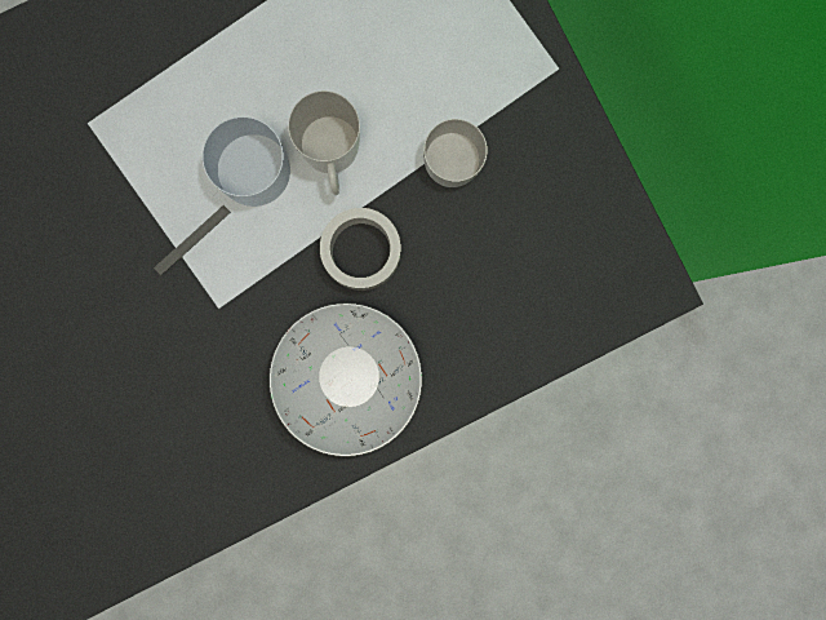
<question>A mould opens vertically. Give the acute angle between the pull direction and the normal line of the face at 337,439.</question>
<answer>58 degrees</answer>
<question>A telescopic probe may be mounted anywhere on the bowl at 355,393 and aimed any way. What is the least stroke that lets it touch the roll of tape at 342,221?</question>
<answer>29 millimetres</answer>
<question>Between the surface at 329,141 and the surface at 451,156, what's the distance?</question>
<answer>161 millimetres</answer>
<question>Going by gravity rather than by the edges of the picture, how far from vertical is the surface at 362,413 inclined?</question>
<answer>44 degrees</answer>
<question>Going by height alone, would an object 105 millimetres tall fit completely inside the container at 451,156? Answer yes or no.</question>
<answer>no</answer>
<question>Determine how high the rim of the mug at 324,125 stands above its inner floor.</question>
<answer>87 millimetres</answer>
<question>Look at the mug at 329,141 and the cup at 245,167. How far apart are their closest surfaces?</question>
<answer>14 millimetres</answer>
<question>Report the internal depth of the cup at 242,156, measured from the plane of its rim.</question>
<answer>74 millimetres</answer>
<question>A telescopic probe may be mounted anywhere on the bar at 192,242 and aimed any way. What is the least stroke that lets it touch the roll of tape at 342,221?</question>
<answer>128 millimetres</answer>
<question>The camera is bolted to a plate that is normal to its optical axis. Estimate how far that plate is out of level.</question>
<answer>3 degrees</answer>
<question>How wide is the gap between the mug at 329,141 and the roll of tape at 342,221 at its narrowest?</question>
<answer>22 millimetres</answer>
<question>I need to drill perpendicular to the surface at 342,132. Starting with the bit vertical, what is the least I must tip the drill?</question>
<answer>0 degrees</answer>
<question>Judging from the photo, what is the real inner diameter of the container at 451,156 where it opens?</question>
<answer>77 millimetres</answer>
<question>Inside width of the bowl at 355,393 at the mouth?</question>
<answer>180 millimetres</answer>
